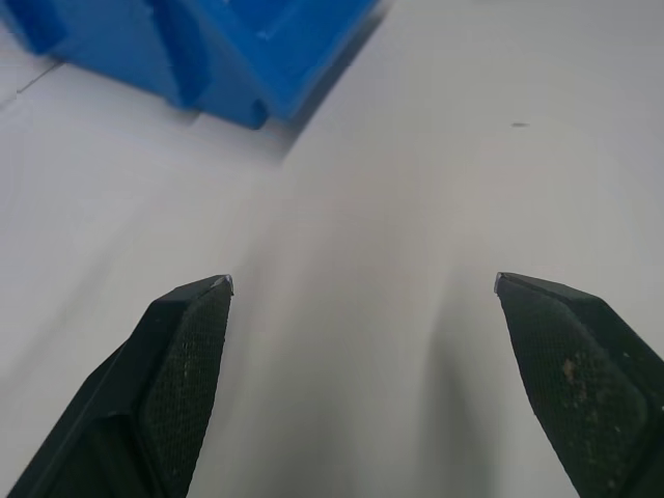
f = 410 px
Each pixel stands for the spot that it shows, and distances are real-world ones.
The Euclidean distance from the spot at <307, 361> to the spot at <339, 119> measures 10.8 cm.
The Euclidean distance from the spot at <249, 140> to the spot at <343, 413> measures 11.6 cm.
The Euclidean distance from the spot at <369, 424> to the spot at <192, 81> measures 14.4 cm.
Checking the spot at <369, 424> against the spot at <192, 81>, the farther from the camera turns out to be the spot at <192, 81>.
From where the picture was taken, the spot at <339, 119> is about 18.0 cm away.
